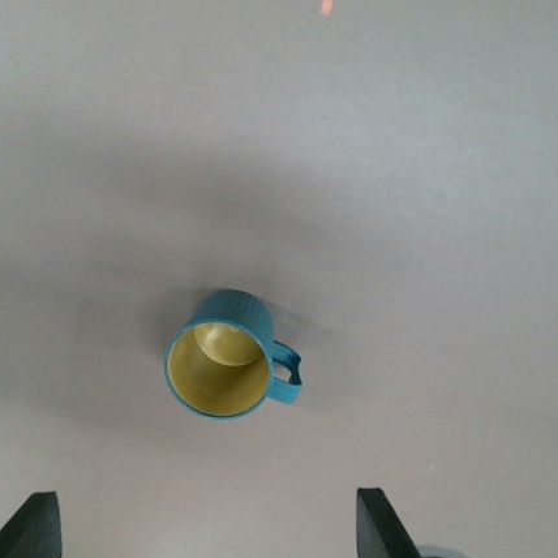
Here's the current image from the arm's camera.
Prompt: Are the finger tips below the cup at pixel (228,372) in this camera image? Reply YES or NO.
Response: YES

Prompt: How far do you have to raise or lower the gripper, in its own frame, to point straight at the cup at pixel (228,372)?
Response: 2.7 centimeters down

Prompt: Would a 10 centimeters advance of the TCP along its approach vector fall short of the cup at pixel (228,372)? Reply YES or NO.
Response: YES

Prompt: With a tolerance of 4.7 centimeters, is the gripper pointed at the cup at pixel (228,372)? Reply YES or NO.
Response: YES

